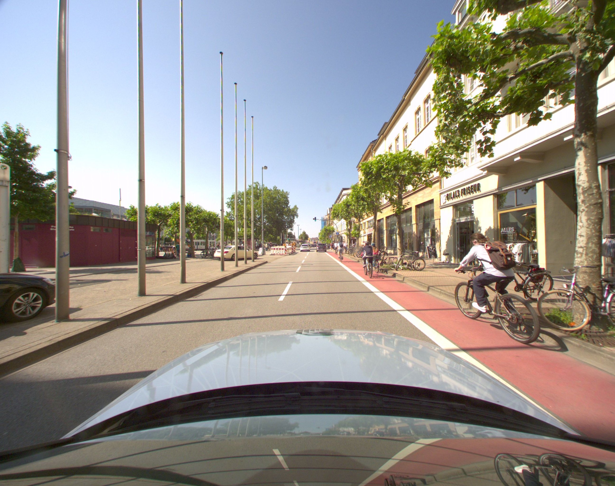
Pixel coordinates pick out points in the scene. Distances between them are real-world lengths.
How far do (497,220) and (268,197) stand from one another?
49941mm

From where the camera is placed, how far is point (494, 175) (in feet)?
38.5

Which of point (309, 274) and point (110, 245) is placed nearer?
point (309, 274)

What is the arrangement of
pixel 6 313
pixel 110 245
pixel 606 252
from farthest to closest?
pixel 110 245
pixel 606 252
pixel 6 313

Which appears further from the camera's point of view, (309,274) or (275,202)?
(275,202)

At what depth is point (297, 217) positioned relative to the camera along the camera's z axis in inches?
2506

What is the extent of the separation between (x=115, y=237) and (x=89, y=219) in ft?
7.93

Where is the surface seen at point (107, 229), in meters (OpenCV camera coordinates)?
(-14.96, -0.91, 16.83)

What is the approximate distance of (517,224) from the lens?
37.9ft

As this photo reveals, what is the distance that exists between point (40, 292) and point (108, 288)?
9.43 ft

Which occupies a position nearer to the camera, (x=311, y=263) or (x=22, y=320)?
(x=22, y=320)

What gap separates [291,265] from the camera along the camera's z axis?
1560 cm

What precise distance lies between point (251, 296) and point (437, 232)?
15417 millimetres

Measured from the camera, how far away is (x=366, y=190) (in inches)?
495

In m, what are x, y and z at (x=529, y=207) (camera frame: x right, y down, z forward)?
(9.45, -1.44, 10.00)

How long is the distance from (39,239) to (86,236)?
204cm

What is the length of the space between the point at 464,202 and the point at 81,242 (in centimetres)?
2459

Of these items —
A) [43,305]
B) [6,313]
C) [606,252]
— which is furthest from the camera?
[606,252]

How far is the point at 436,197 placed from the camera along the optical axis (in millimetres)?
17163

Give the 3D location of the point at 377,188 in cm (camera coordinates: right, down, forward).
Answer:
(426, -341, 1493)

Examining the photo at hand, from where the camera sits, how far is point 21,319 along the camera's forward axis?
177 inches

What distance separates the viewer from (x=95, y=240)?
51.7 feet

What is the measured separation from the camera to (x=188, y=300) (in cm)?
651
